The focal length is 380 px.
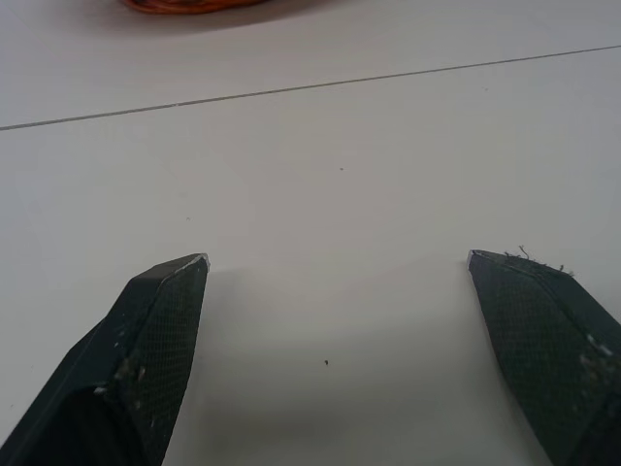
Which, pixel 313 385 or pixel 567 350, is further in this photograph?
pixel 313 385

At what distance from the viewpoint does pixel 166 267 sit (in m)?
0.09

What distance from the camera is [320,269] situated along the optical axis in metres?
0.11

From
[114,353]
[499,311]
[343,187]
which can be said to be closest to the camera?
[114,353]

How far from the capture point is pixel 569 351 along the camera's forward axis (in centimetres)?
6.4

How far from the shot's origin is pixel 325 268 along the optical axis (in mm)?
112

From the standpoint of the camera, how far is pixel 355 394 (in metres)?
0.09

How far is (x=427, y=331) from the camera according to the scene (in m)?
0.10

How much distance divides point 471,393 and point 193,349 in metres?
0.07

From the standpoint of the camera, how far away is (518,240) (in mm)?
114

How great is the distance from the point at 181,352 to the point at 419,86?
158 mm

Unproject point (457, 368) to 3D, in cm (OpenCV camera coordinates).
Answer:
(3.6, 3.3, 9.3)

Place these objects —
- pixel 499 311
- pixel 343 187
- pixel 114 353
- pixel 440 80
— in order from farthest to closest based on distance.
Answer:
pixel 440 80 > pixel 343 187 > pixel 499 311 > pixel 114 353

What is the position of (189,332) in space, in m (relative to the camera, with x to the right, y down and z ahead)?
(-0.028, 0.022, 0.086)

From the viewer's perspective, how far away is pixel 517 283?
0.263 ft

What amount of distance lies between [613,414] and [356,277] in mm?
64

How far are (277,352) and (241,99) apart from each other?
0.420ft

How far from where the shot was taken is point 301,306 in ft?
0.34

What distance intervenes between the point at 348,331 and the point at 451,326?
27 mm

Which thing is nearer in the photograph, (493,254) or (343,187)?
(493,254)

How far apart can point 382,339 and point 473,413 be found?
0.03 m

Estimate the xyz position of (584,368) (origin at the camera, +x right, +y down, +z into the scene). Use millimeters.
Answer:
(44, 22, 61)

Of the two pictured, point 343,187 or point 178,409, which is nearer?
point 178,409
